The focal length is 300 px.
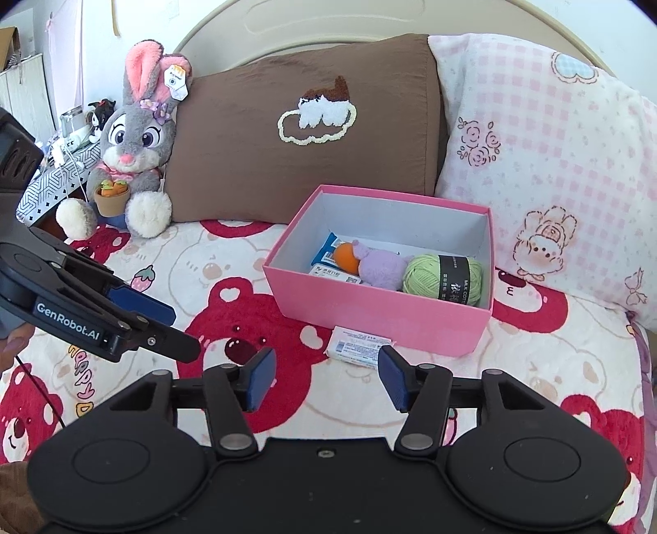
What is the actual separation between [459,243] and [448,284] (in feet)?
0.45

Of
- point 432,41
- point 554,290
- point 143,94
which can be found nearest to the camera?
point 432,41

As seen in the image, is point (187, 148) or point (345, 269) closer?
point (345, 269)

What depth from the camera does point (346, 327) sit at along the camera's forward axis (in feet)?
1.38

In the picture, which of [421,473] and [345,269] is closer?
[421,473]

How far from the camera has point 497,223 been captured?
423 mm

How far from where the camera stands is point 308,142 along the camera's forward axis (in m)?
0.48

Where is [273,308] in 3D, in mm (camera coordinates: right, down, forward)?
(-81, 37, 477)

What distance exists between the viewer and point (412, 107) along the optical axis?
1.307ft

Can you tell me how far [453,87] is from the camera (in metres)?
0.38

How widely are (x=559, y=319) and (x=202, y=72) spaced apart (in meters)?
0.98

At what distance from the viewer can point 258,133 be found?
1.723 feet

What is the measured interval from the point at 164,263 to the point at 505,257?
659 mm

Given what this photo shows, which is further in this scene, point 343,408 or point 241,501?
point 343,408

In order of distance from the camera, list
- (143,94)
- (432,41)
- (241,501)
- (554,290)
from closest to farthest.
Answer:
(241,501) → (432,41) → (554,290) → (143,94)

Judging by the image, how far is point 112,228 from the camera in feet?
2.32

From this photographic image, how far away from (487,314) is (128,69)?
2.778 ft

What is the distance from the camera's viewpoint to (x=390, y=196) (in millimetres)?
471

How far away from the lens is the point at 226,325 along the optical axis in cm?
46.1

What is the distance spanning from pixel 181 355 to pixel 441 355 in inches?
13.02

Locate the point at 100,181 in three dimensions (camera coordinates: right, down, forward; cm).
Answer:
(-54.4, -25.1, 56.2)

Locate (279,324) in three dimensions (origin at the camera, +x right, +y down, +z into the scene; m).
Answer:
(-0.069, 0.060, 0.456)

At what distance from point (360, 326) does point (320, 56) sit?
18.63 inches
